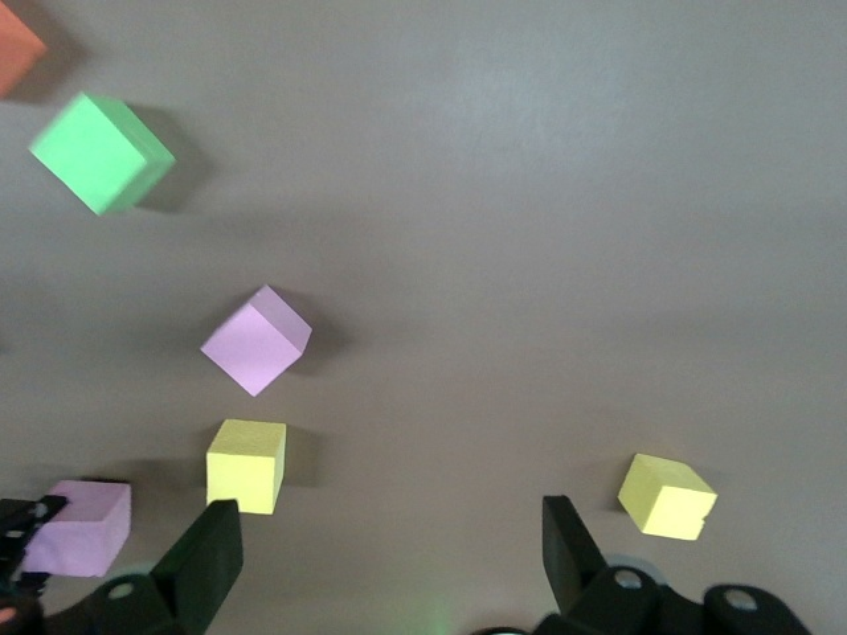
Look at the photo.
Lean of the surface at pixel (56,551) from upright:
89 deg
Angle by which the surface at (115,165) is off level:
2 deg
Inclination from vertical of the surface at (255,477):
89 deg
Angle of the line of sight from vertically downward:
18 deg
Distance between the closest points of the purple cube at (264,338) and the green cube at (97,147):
11.7 centimetres
